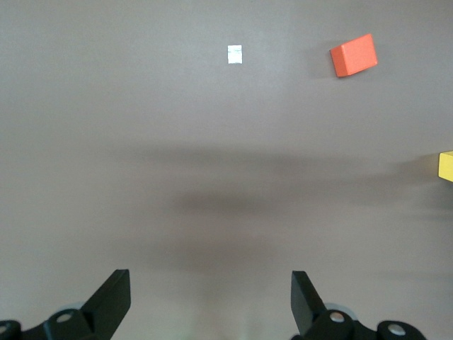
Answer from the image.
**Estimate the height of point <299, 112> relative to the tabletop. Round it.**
0 centimetres

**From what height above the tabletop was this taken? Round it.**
51 centimetres

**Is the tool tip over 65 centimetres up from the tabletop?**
No

